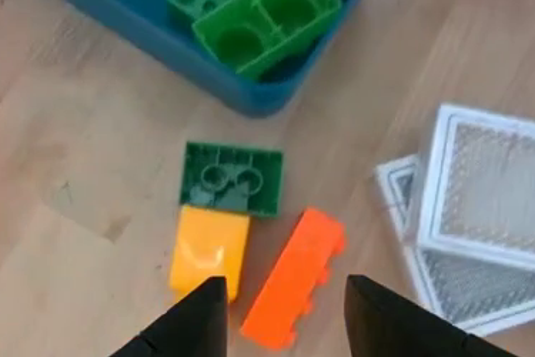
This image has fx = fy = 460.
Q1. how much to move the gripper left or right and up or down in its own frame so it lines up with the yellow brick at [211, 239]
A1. Move the gripper 23 mm left and 27 mm down.

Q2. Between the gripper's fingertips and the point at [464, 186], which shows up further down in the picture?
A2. The gripper's fingertips are further down in the picture.

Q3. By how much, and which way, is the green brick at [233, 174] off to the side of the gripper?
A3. Around 13 mm left.

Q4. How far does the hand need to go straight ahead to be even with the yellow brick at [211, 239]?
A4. About 93 mm.

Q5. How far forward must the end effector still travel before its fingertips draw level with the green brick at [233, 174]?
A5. Looks like 116 mm.

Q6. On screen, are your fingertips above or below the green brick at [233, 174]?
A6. The fingertips appear below the green brick at [233, 174] in the image.

